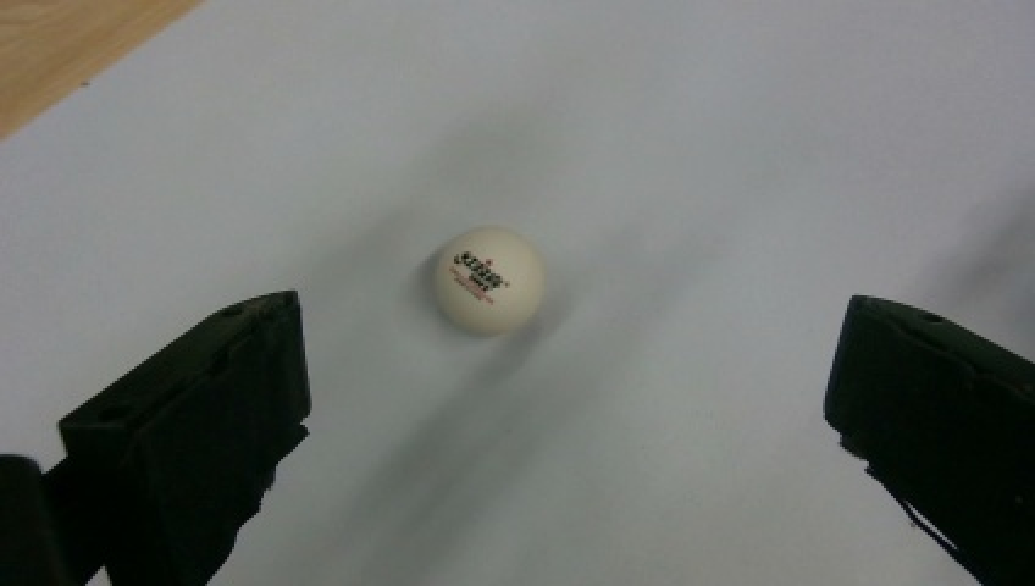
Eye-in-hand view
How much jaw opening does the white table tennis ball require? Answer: 1.5 inches
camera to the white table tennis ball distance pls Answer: 6.9 inches
